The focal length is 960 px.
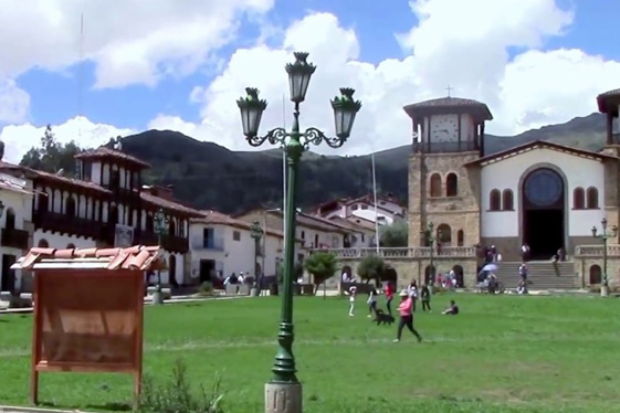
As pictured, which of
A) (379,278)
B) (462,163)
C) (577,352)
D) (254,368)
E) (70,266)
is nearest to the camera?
(70,266)

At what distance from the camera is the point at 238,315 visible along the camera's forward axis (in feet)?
111

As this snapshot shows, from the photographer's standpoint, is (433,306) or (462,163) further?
(462,163)

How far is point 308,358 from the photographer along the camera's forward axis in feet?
63.3

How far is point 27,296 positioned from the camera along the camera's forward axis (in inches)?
1710

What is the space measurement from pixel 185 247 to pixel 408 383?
57.7m

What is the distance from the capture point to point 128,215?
219 ft

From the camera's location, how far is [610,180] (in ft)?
229

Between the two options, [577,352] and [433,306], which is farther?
[433,306]

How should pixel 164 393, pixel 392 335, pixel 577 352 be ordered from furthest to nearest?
pixel 392 335 > pixel 577 352 > pixel 164 393

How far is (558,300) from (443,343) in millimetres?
20173

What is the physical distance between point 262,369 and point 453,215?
58.2m

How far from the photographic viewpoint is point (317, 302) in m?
43.5

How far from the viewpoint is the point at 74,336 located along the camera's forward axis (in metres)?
12.4

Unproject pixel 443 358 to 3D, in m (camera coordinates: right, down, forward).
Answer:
(2.72, 3.09, 19.35)

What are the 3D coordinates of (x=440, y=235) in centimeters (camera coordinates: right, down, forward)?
(1011, 227, 7405)

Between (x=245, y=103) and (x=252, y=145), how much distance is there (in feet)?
2.01

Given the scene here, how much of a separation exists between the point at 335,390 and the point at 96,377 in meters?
4.37

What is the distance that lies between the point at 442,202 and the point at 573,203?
995cm

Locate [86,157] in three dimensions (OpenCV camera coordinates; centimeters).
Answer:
(-1490, -328, 6446)

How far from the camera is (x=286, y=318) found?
37.4ft

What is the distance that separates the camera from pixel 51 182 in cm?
5821

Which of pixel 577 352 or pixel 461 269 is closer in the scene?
pixel 577 352
